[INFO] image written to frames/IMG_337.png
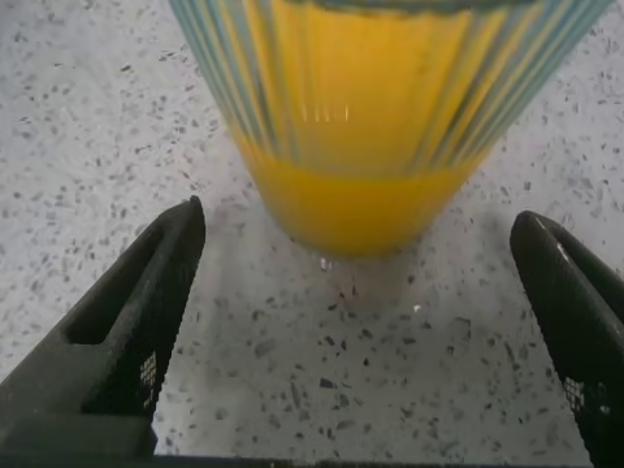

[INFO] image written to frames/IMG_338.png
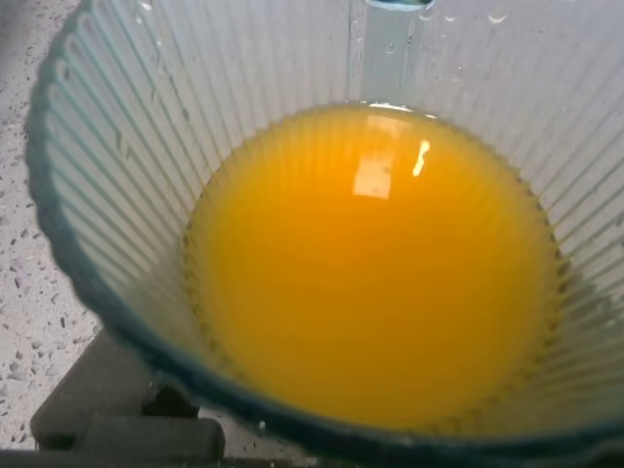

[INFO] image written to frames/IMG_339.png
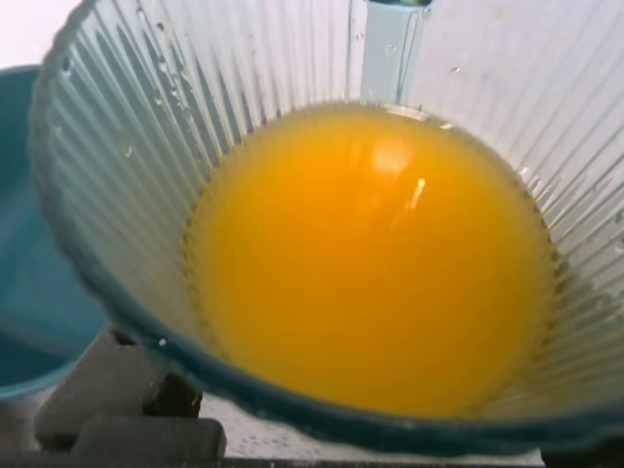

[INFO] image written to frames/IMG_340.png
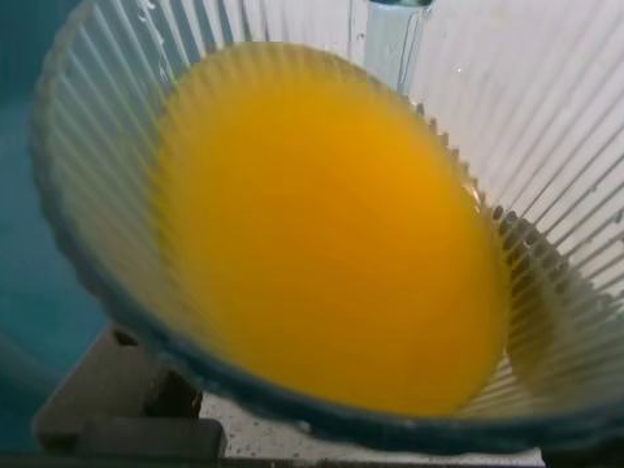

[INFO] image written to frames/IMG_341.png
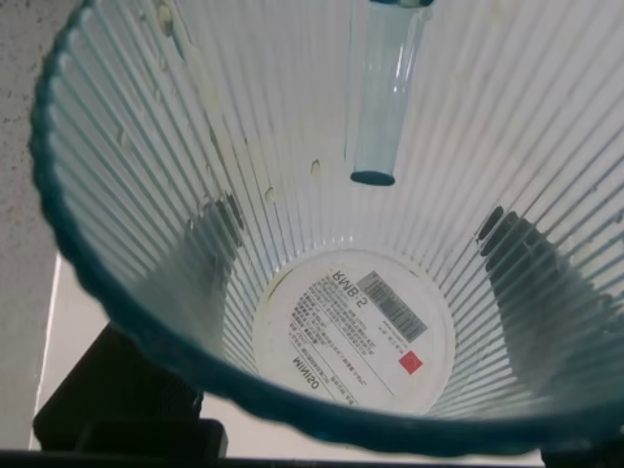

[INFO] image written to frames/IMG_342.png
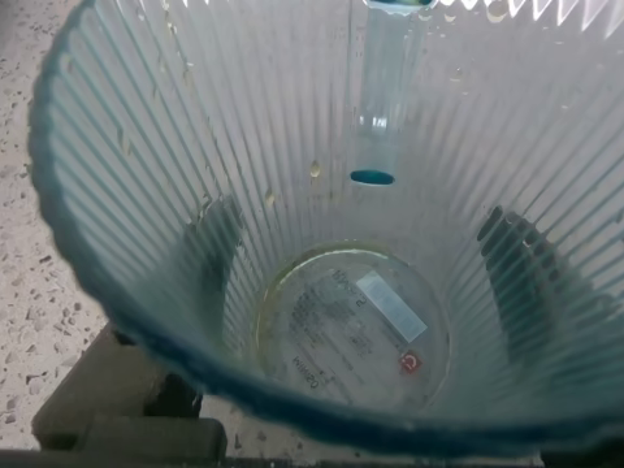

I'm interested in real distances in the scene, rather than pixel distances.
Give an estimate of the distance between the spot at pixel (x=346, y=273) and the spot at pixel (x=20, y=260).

12cm

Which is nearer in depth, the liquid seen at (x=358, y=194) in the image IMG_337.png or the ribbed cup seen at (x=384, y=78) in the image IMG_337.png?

The ribbed cup

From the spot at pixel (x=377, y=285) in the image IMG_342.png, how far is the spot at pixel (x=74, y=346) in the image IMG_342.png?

10cm

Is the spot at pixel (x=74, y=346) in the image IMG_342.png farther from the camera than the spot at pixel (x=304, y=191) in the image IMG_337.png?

Yes

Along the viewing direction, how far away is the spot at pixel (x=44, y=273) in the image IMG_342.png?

15cm

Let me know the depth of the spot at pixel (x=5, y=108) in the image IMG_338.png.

20cm

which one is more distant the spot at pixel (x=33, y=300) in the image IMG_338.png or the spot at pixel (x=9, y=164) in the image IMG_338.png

The spot at pixel (x=9, y=164) in the image IMG_338.png

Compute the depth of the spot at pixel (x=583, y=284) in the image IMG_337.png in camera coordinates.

9cm

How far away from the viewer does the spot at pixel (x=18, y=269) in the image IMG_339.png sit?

33cm

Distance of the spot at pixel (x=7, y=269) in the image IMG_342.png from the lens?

15cm

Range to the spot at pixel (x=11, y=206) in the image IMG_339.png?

34cm

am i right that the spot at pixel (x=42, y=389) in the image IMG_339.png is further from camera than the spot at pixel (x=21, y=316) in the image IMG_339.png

No

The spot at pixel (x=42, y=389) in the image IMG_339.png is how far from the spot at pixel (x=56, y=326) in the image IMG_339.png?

10cm

